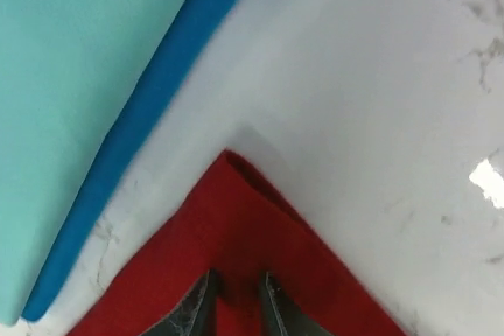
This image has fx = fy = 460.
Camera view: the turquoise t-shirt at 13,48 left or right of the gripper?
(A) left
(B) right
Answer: (A) left
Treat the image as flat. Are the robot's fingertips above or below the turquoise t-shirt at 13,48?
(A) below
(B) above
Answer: (A) below
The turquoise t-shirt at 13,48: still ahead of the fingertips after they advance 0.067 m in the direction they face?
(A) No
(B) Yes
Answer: (A) No
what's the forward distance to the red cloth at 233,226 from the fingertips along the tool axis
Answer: 1.6 cm
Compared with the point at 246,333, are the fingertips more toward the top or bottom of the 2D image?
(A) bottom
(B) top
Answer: (B) top
